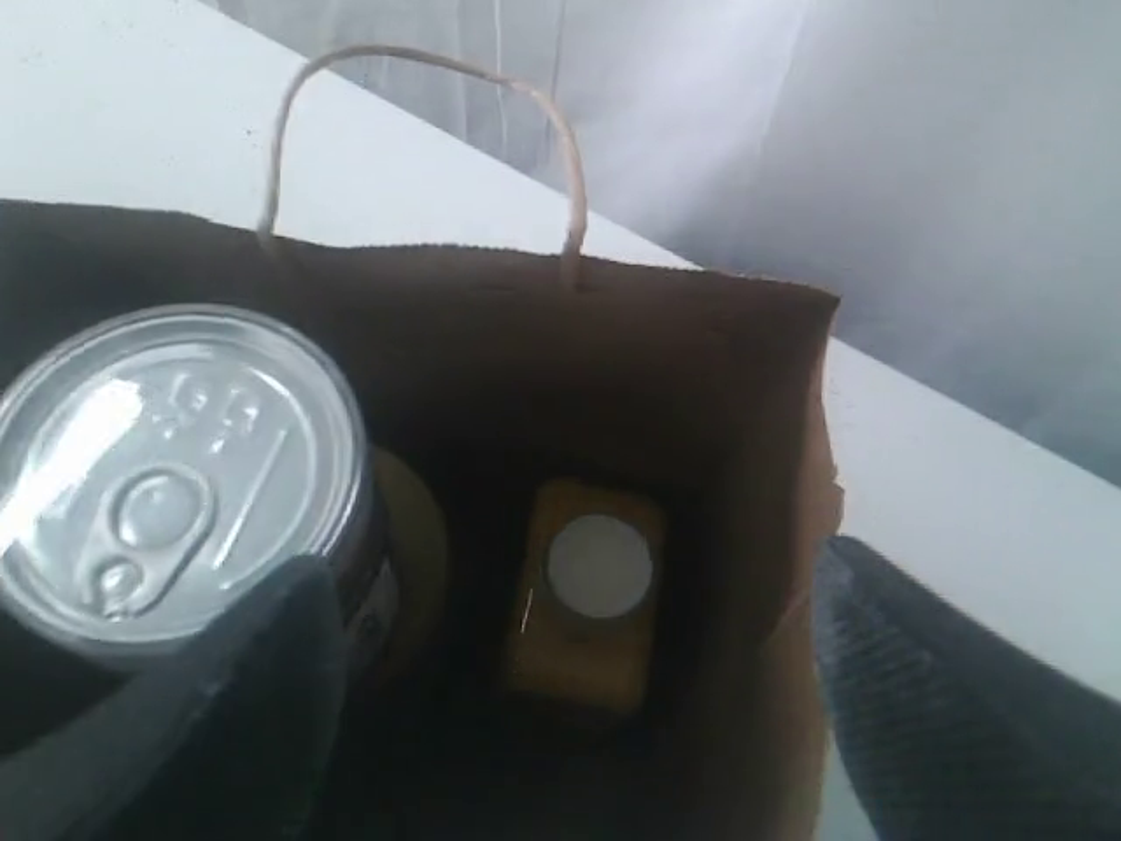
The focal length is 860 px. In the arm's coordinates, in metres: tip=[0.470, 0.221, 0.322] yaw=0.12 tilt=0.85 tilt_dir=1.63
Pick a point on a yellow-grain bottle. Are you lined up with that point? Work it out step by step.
Yellow-grain bottle: pixel (570, 657)
Where the gripper would land if it went straight down: (496, 784)
Offset right in the picture ≈ 0.020 m
Offset up in the picture ≈ 0.031 m
Picture right, in the arm's axes = (cos(yaw), sin(yaw)) = (cos(0.12), sin(0.12)) = (0.993, 0.120)
Picture up, in the arm's axes = (-sin(yaw), cos(yaw)) = (-0.120, 0.993)
Move = offset right × picture right + offset up × picture up = 0.020 × (0.993, 0.120) + 0.031 × (-0.120, 0.993) = (0.016, 0.033) m
New position = tip + move = (0.470, 0.221) + (0.016, 0.033) = (0.486, 0.254) m
Distance to move = √(0.016² + 0.033²) = 0.037 m
Lined up (within 0.02 m)? 0.037 ≥ 0.02, so no
